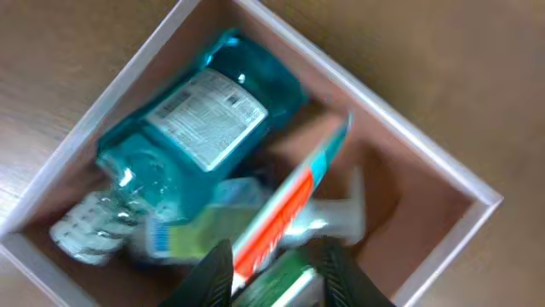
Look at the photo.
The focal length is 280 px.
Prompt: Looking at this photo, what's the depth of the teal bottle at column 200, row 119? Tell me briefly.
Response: 179mm from the camera.

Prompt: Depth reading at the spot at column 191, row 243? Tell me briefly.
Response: Estimated at 187mm.

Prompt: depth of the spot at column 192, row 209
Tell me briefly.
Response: Maybe 170mm.

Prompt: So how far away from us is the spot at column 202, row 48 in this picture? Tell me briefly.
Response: It's roughly 193mm from the lens.

